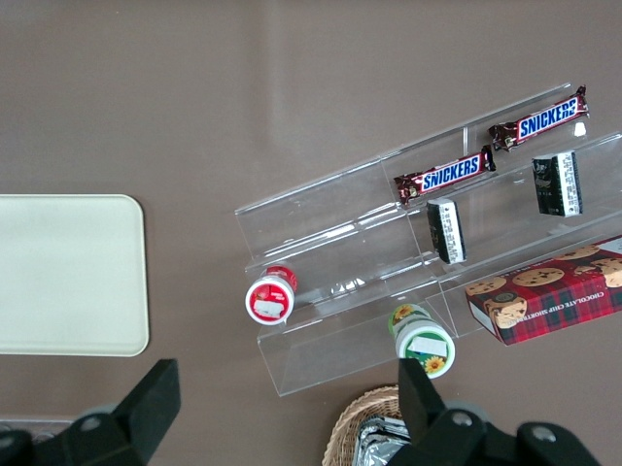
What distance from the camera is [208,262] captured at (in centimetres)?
59.5

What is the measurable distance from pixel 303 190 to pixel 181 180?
0.186 metres

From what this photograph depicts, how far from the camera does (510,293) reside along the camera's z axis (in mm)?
385

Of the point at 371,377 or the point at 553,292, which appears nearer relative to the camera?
the point at 553,292

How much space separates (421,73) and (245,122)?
26.2 cm

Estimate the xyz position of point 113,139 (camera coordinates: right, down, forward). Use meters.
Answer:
(-0.304, -0.136, 0.580)

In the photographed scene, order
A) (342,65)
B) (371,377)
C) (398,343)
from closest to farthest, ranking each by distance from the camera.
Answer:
(398,343)
(342,65)
(371,377)

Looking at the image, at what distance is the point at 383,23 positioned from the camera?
543mm

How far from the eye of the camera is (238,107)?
56.5 cm

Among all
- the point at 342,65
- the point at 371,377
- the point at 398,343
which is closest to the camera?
the point at 398,343

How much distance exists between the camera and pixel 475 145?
1.825 ft

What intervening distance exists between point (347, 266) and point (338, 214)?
0.267ft

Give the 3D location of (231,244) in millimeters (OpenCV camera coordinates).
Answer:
(-130, 22, 590)

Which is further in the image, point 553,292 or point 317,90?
point 317,90

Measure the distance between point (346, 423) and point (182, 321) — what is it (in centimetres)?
29.6

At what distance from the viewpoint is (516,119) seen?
0.530 m

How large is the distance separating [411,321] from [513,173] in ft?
1.011

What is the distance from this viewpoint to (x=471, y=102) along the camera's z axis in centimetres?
55.1

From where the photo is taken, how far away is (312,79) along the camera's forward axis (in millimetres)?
556

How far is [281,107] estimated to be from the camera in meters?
0.562

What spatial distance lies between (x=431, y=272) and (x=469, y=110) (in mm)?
239

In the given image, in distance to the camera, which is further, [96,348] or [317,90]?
[96,348]

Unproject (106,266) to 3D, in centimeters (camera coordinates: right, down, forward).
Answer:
(-32.7, 5.7, 60.3)
